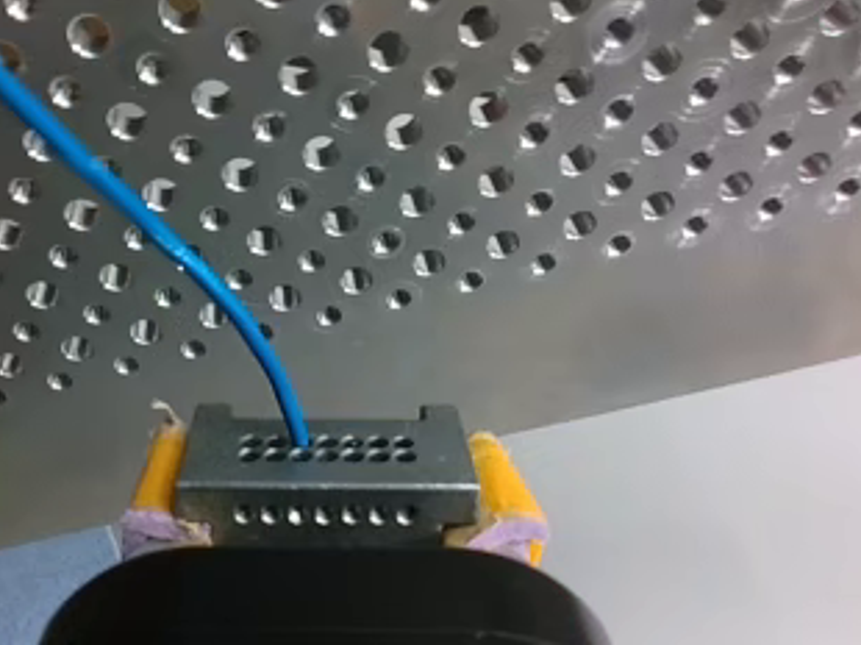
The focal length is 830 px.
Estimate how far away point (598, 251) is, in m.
0.226
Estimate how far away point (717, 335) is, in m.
0.252
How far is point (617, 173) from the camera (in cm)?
21.2
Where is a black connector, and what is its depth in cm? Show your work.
Location: (323, 493)
Edge pixels: (179, 476), (476, 476)
Apparent span = 476 - 179 = 297 px
Physical span: about 4.0 cm
Depth = focal length * physical span / apparent span = 830 * 4.0 / 297 = 11.2 cm
